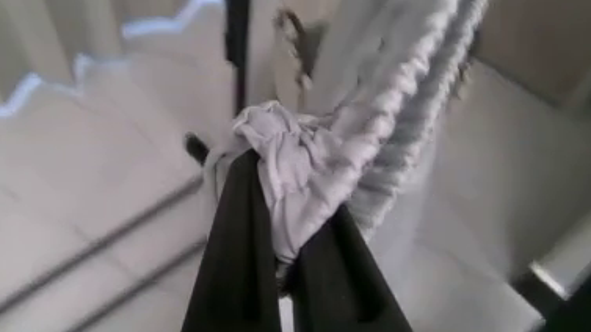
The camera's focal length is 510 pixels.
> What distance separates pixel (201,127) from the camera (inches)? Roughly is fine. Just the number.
54
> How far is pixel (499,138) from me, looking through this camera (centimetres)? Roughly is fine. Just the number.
145
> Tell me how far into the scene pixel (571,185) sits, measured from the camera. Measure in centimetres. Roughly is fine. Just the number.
139
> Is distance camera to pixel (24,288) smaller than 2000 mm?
yep
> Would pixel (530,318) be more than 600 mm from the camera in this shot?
yep
